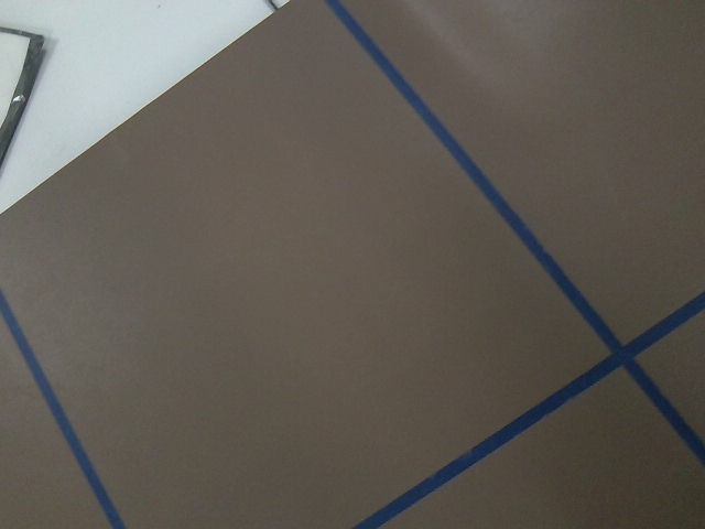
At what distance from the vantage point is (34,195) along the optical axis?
0.467m

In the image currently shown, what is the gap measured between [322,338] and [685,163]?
0.305m

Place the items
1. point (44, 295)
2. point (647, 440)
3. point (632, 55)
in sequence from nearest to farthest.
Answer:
point (647, 440), point (632, 55), point (44, 295)

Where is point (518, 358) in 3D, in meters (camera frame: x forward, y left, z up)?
(0.379, -0.122, -0.067)

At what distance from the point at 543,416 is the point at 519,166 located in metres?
0.189

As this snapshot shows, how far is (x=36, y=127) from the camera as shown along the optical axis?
1.775ft

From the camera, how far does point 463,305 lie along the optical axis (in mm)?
391

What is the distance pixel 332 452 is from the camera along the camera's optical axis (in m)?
0.389

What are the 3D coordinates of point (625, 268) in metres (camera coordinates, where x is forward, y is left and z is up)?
(0.377, -0.200, -0.001)

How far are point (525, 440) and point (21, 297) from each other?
0.438 m

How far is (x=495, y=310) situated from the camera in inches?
15.24

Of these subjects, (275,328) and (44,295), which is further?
(44,295)

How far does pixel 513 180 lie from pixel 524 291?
0.287 ft

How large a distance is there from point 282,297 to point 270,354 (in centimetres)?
4.7

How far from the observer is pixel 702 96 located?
1.267ft

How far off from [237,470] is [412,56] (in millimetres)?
363

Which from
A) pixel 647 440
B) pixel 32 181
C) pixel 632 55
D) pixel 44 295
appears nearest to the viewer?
pixel 647 440

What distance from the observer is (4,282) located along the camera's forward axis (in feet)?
1.501

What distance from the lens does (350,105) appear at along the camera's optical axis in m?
0.432

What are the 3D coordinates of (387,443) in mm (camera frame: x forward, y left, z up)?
(383, -26, -132)

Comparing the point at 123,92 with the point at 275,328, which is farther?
the point at 123,92

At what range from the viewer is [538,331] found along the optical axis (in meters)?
0.380

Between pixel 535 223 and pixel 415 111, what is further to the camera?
pixel 415 111
